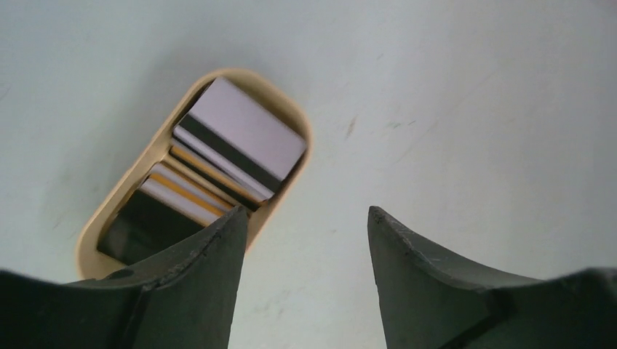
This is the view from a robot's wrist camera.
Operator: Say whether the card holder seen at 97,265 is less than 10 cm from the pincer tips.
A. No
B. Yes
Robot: A. No
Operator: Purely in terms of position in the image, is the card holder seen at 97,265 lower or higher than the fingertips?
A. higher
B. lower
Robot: B. lower
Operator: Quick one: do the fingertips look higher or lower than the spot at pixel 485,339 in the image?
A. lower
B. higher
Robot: B. higher
